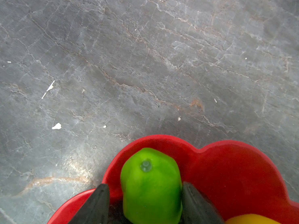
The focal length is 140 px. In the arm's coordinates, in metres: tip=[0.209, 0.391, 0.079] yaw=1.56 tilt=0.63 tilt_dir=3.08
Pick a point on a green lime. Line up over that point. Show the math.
Green lime: pixel (151, 191)
Where the gripper would land: (142, 189)
Offset right in the picture ≈ 0.005 m
Offset up in the picture ≈ 0.001 m
Picture right, in the arm's axes = (cos(yaw), sin(yaw)) = (cos(1.56), sin(1.56)) = (0.011, 1.000)
Picture up, in the arm's axes = (-sin(yaw), cos(yaw)) = (-1.000, 0.011)
Move = offset right × picture right + offset up × picture up = 0.005 × (0.011, 1.000) + 0.001 × (-1.000, 0.011) = (-0.001, 0.005) m
Target = tip + move = (0.209, 0.391) + (-0.001, 0.005) = (0.208, 0.396) m
Length of the move = √((-0.001)² + 0.005²) = 0.005 m
Already lined up (within 0.02 m)? 0.005 < 0.02, so yes
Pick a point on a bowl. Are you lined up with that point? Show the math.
Bowl: pixel (238, 160)
Where the gripper would land: (142, 189)
Offset right in the picture ≈ 0.089 m
Offset up in the picture ≈ 0.013 m
Picture right, in the arm's axes = (cos(yaw), sin(yaw)) = (cos(1.56), sin(1.56)) = (0.011, 1.000)
Picture up, in the arm's axes = (-sin(yaw), cos(yaw)) = (-1.000, 0.011)
Move = offset right × picture right + offset up × picture up = 0.089 × (0.011, 1.000) + 0.013 × (-1.000, 0.011) = (-0.012, 0.089) m
Target = tip + move = (0.209, 0.391) + (-0.012, 0.089) = (0.197, 0.480) m
Length of the move = √((-0.012)² + 0.089²) = 0.090 m
Lined up (within 0.02 m)? 0.090 ≥ 0.02, so no
